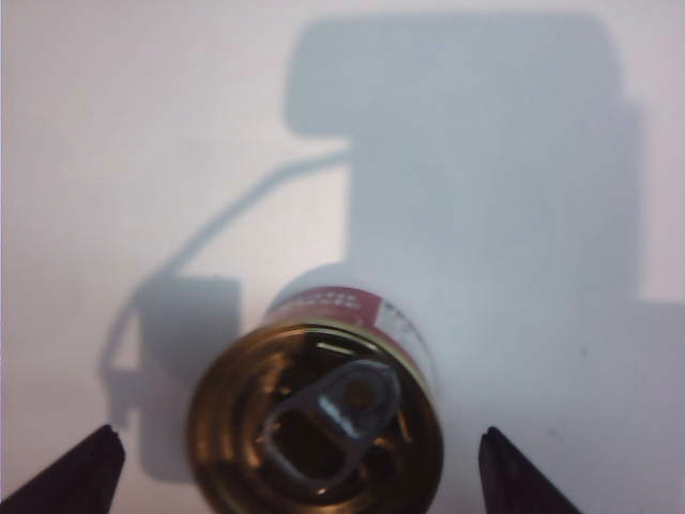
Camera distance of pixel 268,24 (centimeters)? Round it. 13 centimeters.
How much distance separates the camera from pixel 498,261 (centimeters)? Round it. 13 centimeters.
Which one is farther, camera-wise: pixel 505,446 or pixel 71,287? Pixel 71,287.
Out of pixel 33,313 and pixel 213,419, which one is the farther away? Pixel 33,313.
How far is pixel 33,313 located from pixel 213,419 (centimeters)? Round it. 8 centimeters.
